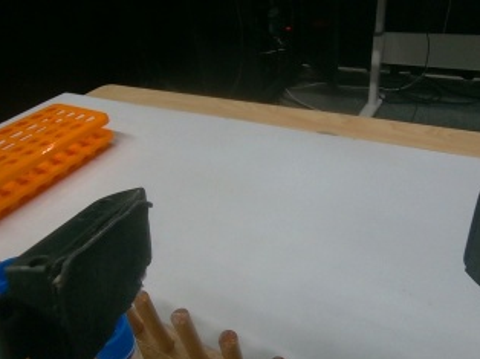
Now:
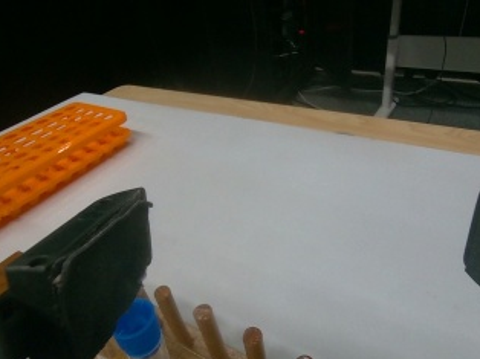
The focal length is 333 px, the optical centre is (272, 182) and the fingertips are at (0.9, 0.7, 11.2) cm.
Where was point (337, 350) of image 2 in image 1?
[326, 353]
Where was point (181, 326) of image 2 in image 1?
[161, 329]
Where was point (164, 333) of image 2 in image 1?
[142, 339]
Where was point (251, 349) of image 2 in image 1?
[226, 351]
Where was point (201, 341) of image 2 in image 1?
[180, 344]
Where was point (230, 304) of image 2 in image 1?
[215, 307]
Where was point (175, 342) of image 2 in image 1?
[151, 347]
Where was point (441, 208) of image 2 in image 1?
[421, 208]
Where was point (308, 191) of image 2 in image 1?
[291, 192]
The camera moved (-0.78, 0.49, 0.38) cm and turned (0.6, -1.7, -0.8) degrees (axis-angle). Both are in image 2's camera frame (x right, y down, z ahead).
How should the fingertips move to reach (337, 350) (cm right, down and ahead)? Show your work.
Same point in image 1: (326, 353)
Lens distortion: small
With the camera's turn undone = (326, 353) rotated by (-0.6, 1.7, 0.8) degrees = (334, 359)
Shift in y = 359 - 350 = 9 px, too small to triangulate
Estimated depth ≈ 22.6 cm
Right of the camera = (x - centre x) * depth / focal length = (337 - 272) * 22.6 / 333 = 4.4 cm
Down from the camera = (y - centre y) * depth / focal length = (350 - 182) * 22.6 / 333 = 11.4 cm
From the fingertips = (right, down, depth) - fingertips = (4.4, 11.4, 22.6) - (0.9, 0.7, 11.2) = (3.5, 10.7, 11.4) cm
Between the fingers? no
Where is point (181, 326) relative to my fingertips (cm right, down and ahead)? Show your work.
Same point in image 1: (161, 329)
Lens distortion: small, but the point shifts too little to triangulate reliably
Estimated depth ≈ 20.4 cm
Right of the camera = (x - centre x) * depth / focal length = (181 - 272) * 20.4 / 333 = -5.6 cm
Down from the camera = (y - centre y) * depth / focal length = (326 - 182) * 20.4 / 333 = 8.8 cm
From the fingertips = (right, down, depth) - fingertips = (-5.6, 8.8, 20.4) - (0.9, 0.7, 11.2) = (-6.5, 8.1, 9.2) cm
Between the fingers? no
